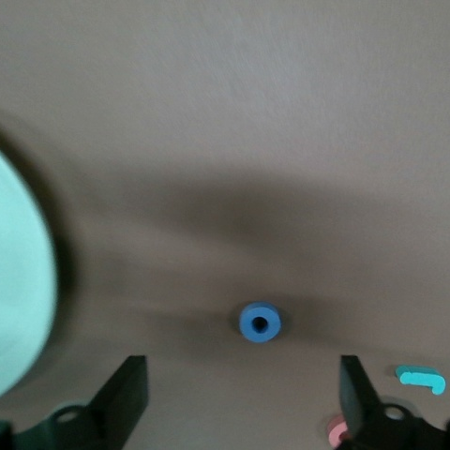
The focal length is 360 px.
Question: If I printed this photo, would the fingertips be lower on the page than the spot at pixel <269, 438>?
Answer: no

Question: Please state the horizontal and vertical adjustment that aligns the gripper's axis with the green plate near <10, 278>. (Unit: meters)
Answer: 0.138 to the left / 0.029 up

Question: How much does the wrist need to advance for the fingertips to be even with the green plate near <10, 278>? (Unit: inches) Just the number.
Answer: 1.9

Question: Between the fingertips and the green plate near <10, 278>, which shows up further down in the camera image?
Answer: the fingertips

